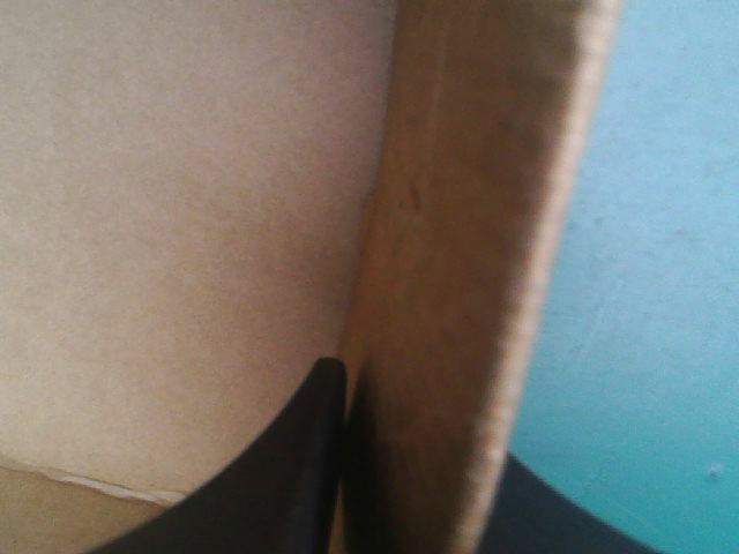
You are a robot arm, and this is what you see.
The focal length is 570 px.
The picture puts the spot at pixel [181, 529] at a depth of 62 mm.
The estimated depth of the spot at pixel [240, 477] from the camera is 75 mm.
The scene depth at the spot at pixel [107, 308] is 172 mm.
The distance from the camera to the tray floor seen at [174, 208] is 163 mm.
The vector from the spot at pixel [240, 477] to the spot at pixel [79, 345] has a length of 122 mm.
